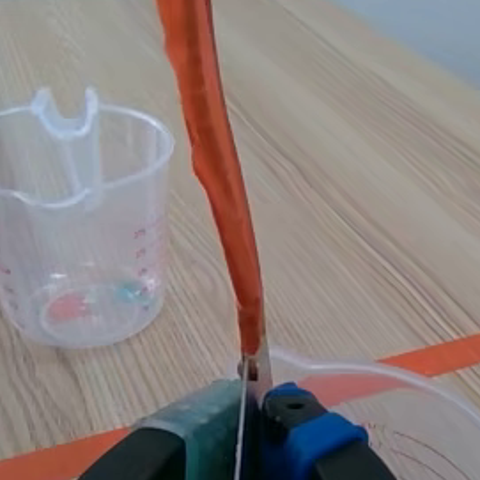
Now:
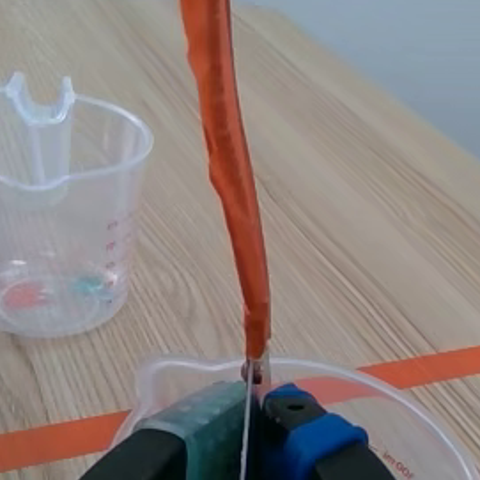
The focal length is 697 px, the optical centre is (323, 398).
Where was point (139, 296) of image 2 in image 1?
[177, 298]
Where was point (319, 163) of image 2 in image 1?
[357, 143]
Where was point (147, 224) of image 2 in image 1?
[185, 223]
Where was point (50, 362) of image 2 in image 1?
[93, 372]
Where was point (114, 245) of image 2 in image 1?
[143, 251]
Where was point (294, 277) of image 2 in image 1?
[334, 264]
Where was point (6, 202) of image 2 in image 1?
[32, 221]
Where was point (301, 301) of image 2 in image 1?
[342, 289]
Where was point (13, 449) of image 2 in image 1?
[60, 461]
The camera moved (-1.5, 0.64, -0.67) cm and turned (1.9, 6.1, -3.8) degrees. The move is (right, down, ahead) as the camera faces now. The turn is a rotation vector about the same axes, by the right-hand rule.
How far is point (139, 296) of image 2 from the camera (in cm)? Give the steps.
Same point in image 1: (177, 298)
Lens distortion: small
Without the rotation = (177, 298) rotated by (-1.9, -6.1, 3.8) degrees = (105, 307)
Shift in x = 105 − 139 = -34 px
Pixels from centre = 105 − 323 = -218 px
Depth = (focal length × move right − pixels from centre × move ahead) ÷ shift = (697 × (-1.5) − (-218) × (-0.67)) ÷ (-34) = (-1045.5 − 146.06) ÷ (-34) = -1191.56 ÷ (-34) = 35.0 cm
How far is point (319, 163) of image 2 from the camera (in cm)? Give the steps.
Same point in image 1: (357, 143)
Lens distortion: small
Without the rotation = (357, 143) rotated by (-1.9, -6.1, 3.8) degrees = (299, 169)
Shift in x = 299 − 319 = -20 px
Pixels from centre = 299 − 323 = -24 px
Depth = (focal length × move right − pixels from centre × move ahead) ÷ shift = (697 × (-1.5) − (-24) × (-0.67)) ÷ (-20) = (-1045.5 − 16.08) ÷ (-20) = -1061.58 ÷ (-20) = 53.1 cm
